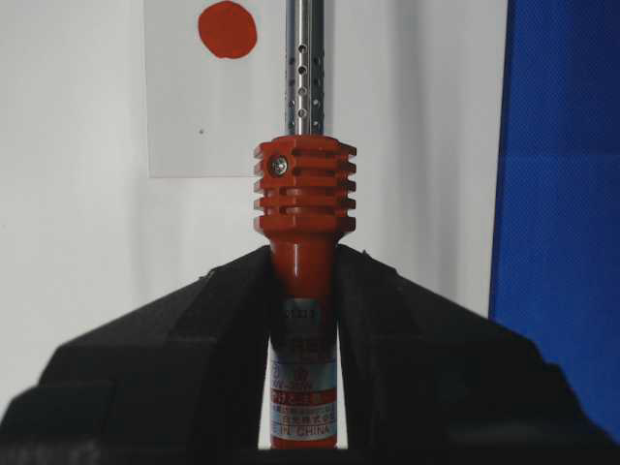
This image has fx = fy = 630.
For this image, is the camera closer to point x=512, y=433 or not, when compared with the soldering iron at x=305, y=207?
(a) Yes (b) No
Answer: a
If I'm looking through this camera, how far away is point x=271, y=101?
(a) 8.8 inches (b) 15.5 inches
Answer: a
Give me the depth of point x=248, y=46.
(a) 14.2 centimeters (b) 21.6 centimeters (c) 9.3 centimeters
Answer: b
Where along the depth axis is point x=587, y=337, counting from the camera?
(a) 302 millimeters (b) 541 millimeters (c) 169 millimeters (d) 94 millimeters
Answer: a
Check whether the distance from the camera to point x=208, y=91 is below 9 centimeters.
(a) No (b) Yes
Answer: a
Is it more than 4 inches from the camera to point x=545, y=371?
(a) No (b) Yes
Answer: a
